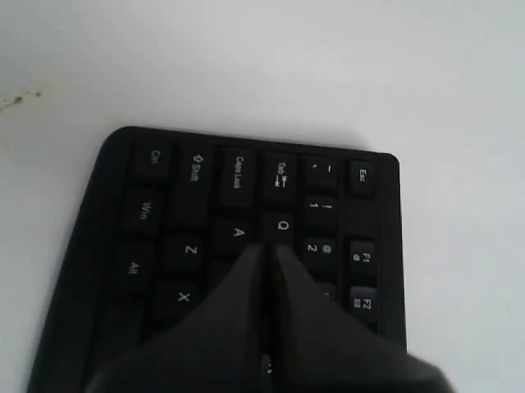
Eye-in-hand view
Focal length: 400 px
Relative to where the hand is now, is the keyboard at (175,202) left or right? I'd say left.
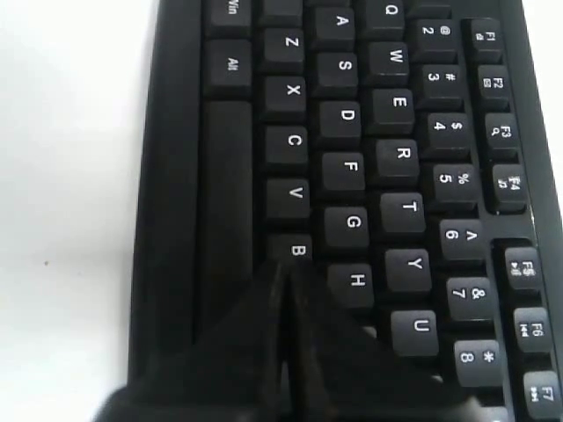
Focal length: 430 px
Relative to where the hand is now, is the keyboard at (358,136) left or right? I'd say right.
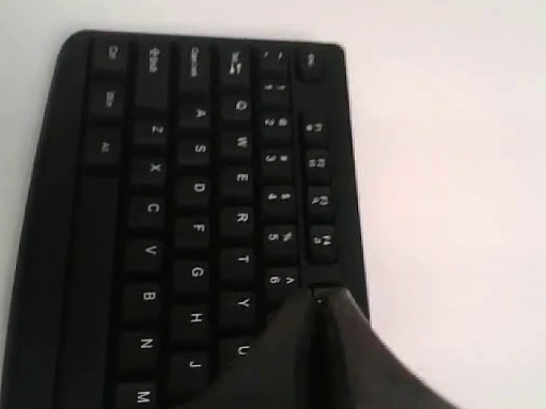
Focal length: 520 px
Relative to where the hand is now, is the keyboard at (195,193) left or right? I'd say left.
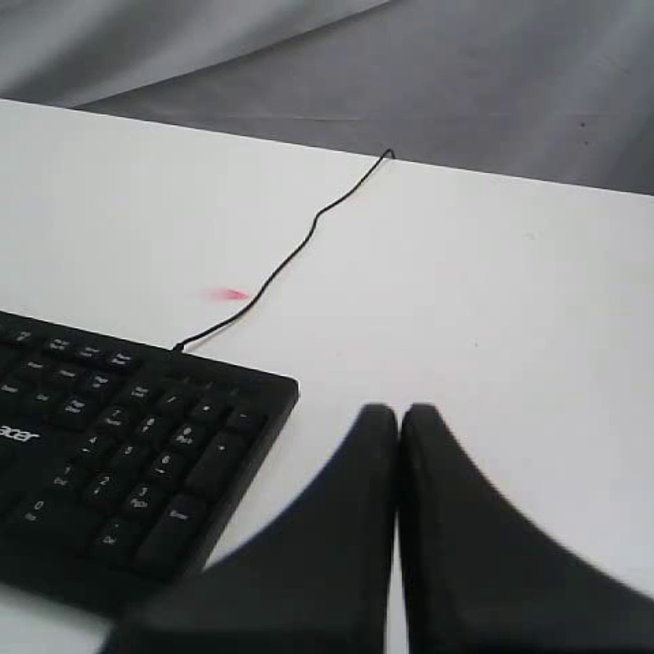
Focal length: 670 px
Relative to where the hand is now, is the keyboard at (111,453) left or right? I'd say left.
